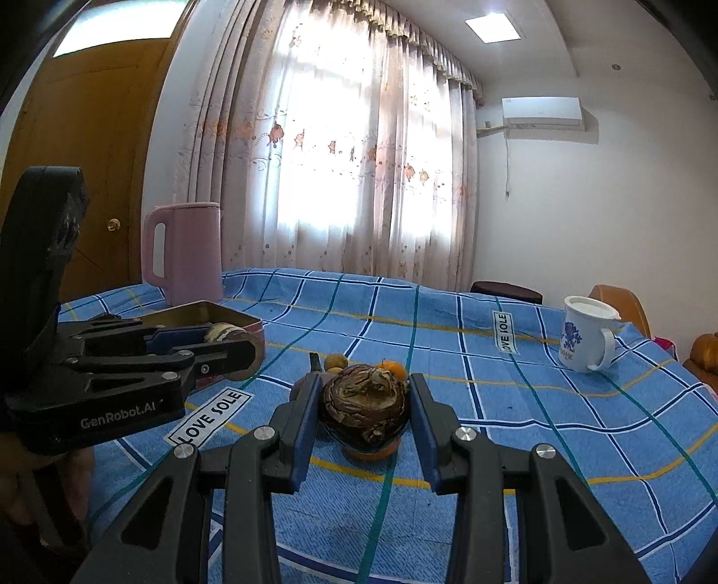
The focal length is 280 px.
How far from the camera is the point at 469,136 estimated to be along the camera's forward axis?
2039mm

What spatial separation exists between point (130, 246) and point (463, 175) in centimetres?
244.4

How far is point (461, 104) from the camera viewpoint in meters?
1.861

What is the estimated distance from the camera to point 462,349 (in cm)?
38.3

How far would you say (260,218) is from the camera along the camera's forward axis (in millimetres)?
1148

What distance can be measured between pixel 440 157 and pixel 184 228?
6.696 feet

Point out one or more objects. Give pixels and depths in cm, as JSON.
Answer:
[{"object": "white mug", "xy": [586, 335], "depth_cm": 29.4}]

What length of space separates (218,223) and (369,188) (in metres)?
1.122

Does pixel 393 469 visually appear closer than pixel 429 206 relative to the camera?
Yes

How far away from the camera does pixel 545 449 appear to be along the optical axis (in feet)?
0.205

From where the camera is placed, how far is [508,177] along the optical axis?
2114 millimetres

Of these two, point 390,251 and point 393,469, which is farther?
point 390,251

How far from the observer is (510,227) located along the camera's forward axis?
2210 mm

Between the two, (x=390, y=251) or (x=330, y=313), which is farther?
(x=390, y=251)

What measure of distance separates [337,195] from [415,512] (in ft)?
4.867

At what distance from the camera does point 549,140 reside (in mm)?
1715

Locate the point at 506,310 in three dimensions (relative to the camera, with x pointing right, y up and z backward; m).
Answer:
(0.253, -0.002, -0.435)

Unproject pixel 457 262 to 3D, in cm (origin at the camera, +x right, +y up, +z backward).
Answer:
(85.3, 41.4, -232.3)
